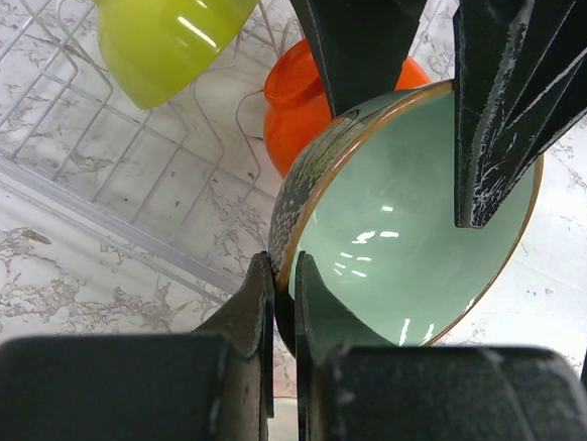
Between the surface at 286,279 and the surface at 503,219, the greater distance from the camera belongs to the surface at 503,219.
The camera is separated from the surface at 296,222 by 11.6 cm.
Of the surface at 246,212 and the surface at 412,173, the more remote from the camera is the surface at 246,212.
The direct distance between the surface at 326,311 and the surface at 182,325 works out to 21.7 cm.
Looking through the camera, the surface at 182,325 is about 28.2 cm away.
